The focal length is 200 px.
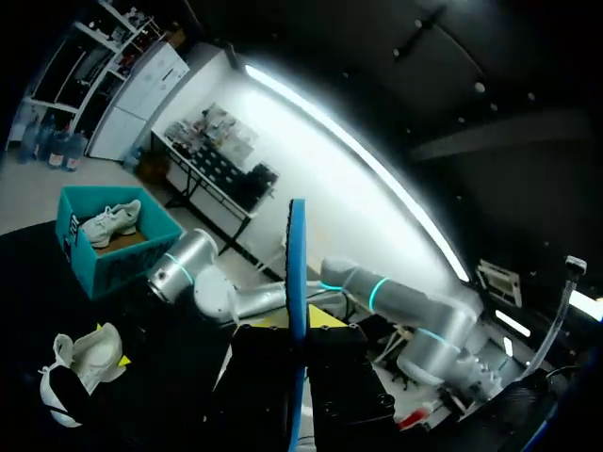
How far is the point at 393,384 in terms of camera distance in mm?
2448

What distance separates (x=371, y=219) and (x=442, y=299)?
3103mm

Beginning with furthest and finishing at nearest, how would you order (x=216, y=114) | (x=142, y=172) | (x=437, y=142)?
(x=216, y=114)
(x=142, y=172)
(x=437, y=142)

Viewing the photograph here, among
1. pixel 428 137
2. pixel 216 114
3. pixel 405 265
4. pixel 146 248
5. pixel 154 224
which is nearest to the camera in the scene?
pixel 146 248

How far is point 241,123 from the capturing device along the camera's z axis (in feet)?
9.512

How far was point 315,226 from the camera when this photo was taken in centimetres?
318.5

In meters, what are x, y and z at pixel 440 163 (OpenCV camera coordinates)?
(2.313, -1.127, 2.590)

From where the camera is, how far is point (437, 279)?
3603 mm

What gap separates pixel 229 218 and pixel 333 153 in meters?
2.014

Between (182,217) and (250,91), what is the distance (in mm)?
2472

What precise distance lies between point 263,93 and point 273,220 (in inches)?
90.34

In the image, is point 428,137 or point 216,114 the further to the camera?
point 216,114

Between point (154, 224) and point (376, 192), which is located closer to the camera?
point (154, 224)

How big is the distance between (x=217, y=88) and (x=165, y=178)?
6.399ft

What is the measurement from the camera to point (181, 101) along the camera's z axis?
7.867 ft

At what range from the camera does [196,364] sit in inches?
15.36

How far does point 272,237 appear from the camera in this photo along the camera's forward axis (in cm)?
317.7

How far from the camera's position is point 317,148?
3.037 m

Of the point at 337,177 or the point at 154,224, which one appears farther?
the point at 337,177

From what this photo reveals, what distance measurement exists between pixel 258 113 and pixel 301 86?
867 millimetres

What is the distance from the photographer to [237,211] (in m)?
3.094

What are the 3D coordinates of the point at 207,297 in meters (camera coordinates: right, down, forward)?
(-0.203, 0.143, 0.380)

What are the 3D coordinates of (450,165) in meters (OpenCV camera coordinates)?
(2.410, -1.062, 2.423)
